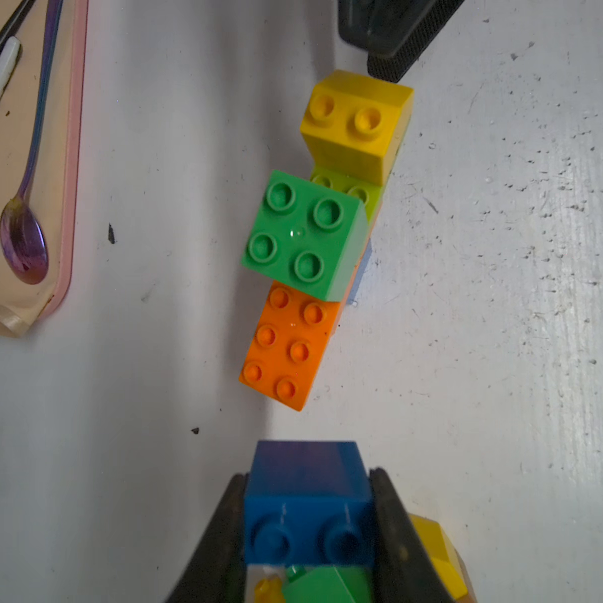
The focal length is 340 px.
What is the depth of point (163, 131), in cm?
23.4
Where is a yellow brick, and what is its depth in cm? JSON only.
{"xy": [360, 109], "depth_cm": 11.5}
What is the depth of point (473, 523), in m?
0.178
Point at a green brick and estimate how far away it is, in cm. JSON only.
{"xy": [310, 231], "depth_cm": 10.7}
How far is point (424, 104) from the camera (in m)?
0.195
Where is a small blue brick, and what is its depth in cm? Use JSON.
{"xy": [310, 511], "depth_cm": 7.8}
